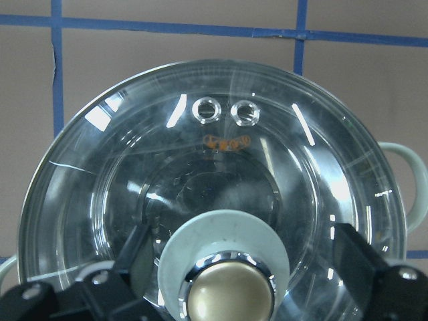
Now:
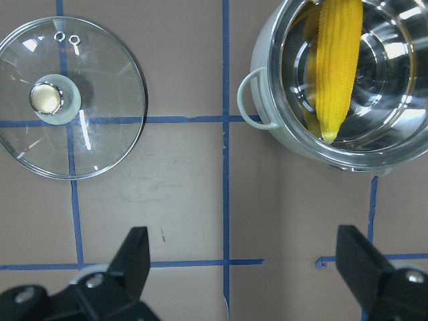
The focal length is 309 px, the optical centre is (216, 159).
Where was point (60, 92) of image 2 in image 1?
out of view
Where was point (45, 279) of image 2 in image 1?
out of view
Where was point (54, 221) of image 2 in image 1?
out of view
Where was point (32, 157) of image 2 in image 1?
out of view
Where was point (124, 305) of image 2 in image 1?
on the gripper
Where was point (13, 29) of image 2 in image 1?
out of view
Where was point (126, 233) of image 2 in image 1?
out of view
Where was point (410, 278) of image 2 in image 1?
on the gripper
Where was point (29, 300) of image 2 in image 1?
on the gripper
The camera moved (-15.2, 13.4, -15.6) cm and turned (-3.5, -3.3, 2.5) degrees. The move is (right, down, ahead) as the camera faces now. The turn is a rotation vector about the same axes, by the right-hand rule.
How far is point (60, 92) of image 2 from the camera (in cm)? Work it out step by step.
In image 1: out of view, so can't triangulate
Depth ≈ 41.0 cm
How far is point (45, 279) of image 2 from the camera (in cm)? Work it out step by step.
In image 1: out of view, so can't triangulate
Depth ≈ 48.5 cm
